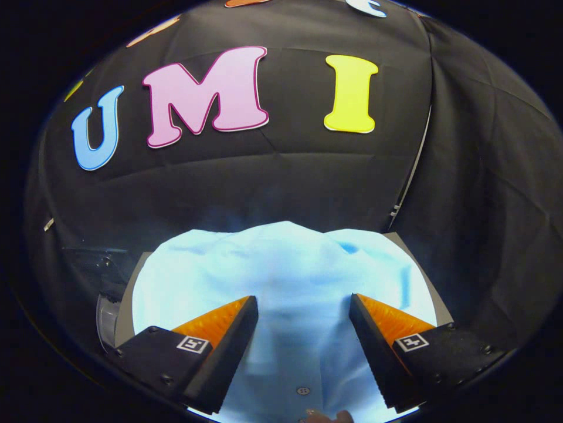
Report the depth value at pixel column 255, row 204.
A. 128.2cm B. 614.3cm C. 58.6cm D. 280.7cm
C
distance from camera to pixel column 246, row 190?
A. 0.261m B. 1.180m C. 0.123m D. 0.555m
D
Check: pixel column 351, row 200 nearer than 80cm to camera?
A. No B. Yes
B
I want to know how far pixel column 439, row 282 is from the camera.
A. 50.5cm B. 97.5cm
A
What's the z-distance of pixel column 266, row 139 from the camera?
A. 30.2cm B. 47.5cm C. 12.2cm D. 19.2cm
B
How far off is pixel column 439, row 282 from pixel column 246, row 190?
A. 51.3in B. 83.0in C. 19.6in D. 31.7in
D
